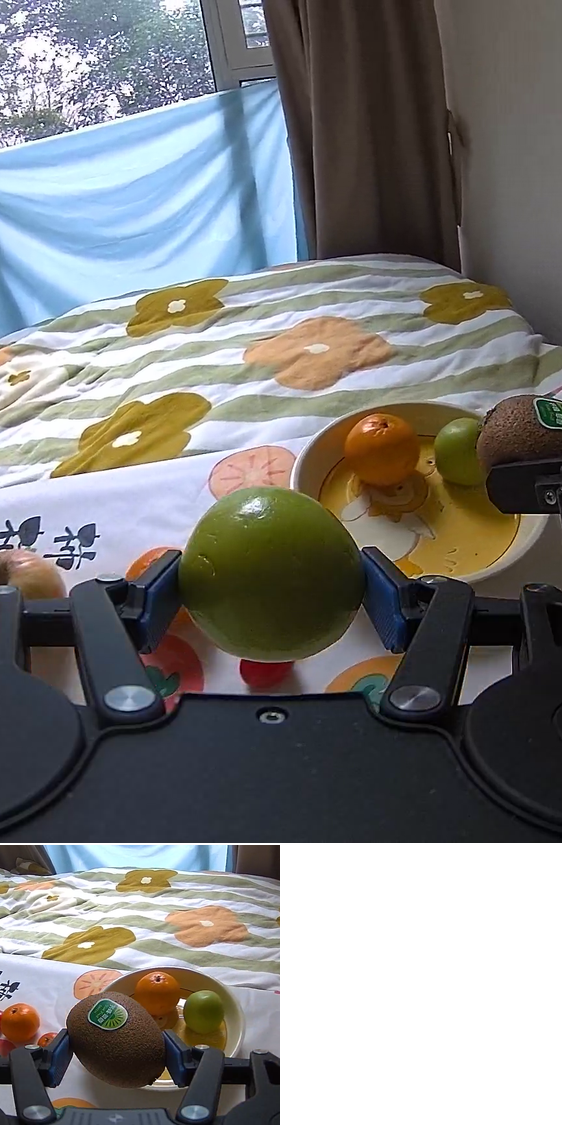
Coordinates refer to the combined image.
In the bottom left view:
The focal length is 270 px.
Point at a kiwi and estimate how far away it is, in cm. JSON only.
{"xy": [116, 1040], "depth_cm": 11.9}
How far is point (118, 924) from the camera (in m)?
0.942
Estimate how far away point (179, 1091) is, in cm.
27.5
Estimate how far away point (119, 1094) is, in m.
0.285
